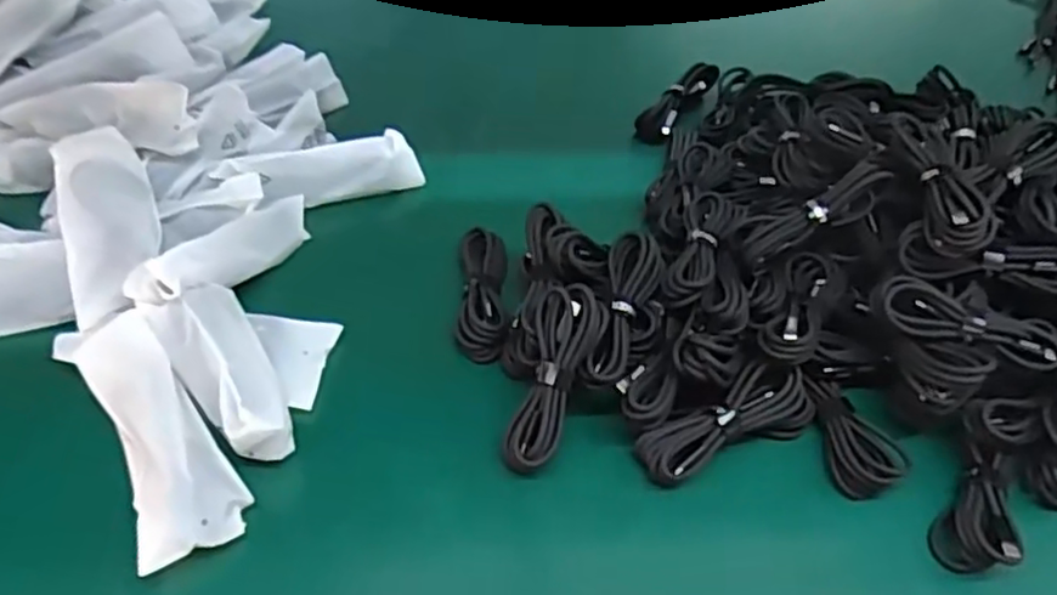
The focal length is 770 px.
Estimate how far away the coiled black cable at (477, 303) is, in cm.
53.2
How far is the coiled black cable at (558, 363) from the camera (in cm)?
45.6
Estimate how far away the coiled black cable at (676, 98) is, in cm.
70.2
